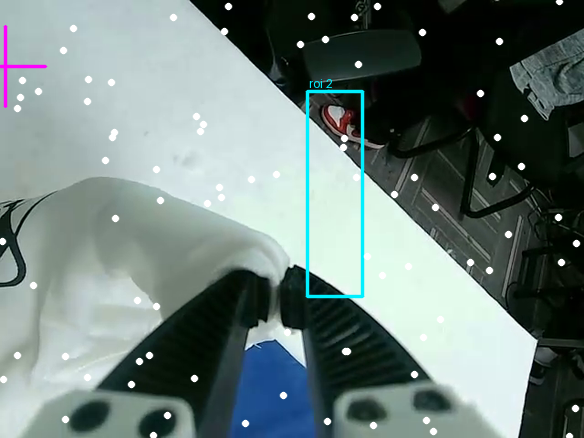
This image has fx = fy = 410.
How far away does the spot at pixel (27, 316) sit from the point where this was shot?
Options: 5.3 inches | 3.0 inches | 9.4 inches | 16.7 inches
9.4 inches
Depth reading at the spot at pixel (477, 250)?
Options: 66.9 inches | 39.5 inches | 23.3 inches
66.9 inches
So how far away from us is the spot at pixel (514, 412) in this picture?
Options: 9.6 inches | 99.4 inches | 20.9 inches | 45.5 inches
20.9 inches
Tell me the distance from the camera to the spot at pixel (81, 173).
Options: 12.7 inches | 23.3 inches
12.7 inches
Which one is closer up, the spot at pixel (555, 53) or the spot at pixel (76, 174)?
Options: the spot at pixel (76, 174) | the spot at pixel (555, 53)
the spot at pixel (76, 174)
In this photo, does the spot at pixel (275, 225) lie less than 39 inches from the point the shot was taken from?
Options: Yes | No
Yes
